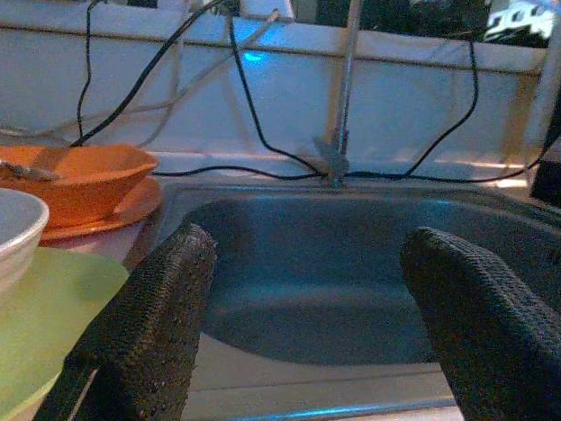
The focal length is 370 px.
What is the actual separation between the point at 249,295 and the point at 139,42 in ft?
1.27

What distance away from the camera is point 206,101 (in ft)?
1.79

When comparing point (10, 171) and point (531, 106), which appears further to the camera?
point (531, 106)

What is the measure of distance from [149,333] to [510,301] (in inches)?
2.49

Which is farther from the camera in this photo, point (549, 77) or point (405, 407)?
point (549, 77)

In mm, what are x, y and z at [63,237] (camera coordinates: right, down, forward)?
(-188, 23, 312)

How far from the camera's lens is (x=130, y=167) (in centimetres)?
42.5

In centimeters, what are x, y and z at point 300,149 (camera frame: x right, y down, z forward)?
(3.2, -9.9, 59.4)

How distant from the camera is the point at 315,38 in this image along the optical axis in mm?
530

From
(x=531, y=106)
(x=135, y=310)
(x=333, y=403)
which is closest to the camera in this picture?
(x=135, y=310)

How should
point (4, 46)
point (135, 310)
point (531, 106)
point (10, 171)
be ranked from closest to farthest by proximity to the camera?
1. point (135, 310)
2. point (10, 171)
3. point (4, 46)
4. point (531, 106)

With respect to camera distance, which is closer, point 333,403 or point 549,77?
point 333,403

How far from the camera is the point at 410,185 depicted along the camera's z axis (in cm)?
60.9

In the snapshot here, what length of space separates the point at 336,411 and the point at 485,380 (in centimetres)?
11.6

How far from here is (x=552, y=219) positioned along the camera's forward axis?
0.49m

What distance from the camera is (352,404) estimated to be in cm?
16.9

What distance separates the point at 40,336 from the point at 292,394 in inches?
5.12

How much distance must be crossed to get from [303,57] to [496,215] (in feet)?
1.21

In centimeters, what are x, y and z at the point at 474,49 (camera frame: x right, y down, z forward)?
(31.2, -26.1, 58.2)

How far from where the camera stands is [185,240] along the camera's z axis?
3.43 inches

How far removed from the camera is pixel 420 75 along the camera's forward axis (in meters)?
0.59

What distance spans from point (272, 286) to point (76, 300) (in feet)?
1.17

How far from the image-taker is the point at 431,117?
622 millimetres
